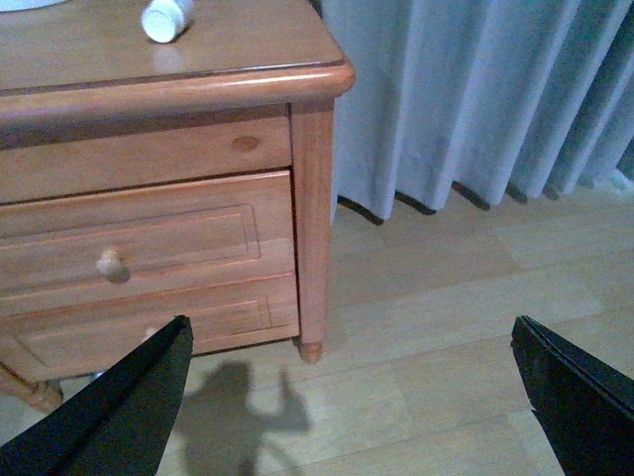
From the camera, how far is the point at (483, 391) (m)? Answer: Approx. 0.646 m
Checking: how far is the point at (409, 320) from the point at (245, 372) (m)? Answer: Approx. 0.312 m
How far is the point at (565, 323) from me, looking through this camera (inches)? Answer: Approx. 29.0 in
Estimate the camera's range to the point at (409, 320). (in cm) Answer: Approx. 73.8 cm
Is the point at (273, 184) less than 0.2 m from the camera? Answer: No
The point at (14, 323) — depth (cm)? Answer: Approx. 43.7 cm
